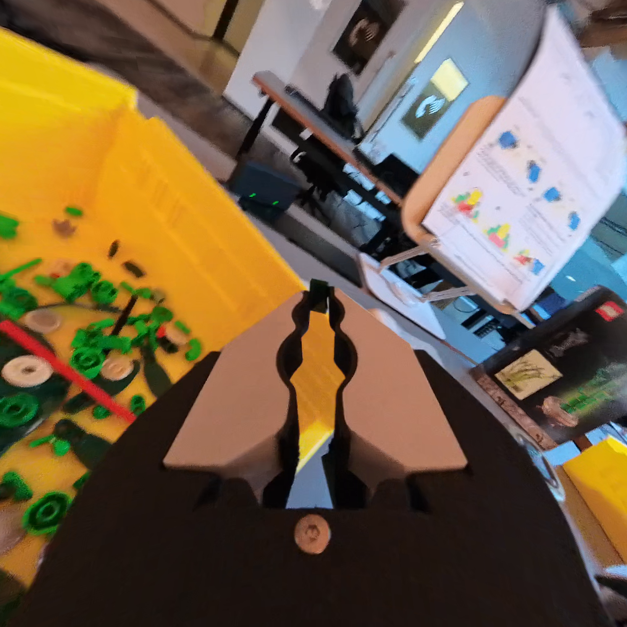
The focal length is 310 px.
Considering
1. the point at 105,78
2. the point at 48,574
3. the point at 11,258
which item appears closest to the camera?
the point at 48,574

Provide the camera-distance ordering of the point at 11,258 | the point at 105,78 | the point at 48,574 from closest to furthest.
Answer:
the point at 48,574
the point at 11,258
the point at 105,78

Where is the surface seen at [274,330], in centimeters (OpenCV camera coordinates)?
(-1.3, 0.6, 10.5)

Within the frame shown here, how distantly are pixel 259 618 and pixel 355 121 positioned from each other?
2729 millimetres

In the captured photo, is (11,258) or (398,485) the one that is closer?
(398,485)

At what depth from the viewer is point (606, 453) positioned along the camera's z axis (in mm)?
528

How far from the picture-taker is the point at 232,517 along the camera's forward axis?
0.05 metres

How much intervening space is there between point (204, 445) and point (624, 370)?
69.4 cm

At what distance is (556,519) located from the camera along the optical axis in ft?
0.17

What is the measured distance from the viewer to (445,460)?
0.06m

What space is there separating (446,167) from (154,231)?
1.416 ft

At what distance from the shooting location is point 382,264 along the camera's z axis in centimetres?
64.8

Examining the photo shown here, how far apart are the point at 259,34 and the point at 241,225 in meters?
4.64

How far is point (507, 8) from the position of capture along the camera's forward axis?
336.5 centimetres

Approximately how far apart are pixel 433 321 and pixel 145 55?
412.9 cm

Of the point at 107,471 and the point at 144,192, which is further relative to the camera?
the point at 144,192

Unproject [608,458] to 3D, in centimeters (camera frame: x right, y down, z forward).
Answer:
(52.6, 25.8, 52.5)

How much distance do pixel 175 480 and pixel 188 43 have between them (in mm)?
6465

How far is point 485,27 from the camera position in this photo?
3.47 m

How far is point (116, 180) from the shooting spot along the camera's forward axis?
25.8cm

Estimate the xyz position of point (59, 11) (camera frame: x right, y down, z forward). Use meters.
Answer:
(-1.996, -2.381, 2.551)

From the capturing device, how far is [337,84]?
2.25m
